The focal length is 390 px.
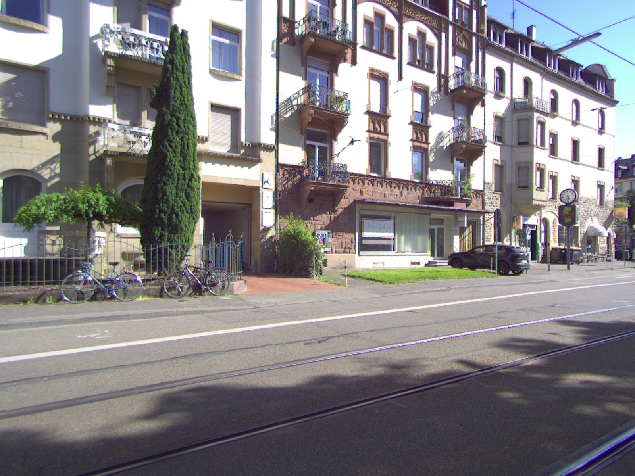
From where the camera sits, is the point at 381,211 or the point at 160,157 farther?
the point at 381,211

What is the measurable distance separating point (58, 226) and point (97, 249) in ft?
6.28

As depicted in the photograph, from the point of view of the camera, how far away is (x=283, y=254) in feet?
57.7

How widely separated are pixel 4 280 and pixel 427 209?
21.3 meters

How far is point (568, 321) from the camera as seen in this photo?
772 cm

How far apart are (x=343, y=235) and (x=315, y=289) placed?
9212 millimetres

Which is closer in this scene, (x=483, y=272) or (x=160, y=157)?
(x=160, y=157)

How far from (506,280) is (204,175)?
45.4 ft

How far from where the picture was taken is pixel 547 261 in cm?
2910

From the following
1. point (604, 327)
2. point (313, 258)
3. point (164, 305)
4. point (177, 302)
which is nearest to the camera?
point (604, 327)

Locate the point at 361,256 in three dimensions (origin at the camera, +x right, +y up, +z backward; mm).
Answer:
(2445, -1017, -21781)

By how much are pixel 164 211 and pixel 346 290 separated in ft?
19.4

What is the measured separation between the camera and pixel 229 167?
1740 cm

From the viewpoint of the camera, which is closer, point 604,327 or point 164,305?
point 604,327

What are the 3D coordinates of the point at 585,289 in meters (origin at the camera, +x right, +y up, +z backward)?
(9.15, -1.70, -13.45)

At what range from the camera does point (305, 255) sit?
54.0 feet

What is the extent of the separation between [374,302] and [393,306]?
786mm

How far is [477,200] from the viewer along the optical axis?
27558 mm

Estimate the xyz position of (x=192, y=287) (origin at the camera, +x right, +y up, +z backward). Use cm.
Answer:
(-346, -131, -1075)

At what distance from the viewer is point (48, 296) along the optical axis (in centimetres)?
889

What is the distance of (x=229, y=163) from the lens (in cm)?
1738

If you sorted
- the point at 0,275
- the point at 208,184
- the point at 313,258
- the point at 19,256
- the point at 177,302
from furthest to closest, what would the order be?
1. the point at 208,184
2. the point at 313,258
3. the point at 19,256
4. the point at 0,275
5. the point at 177,302

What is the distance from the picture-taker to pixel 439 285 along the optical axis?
14351 mm
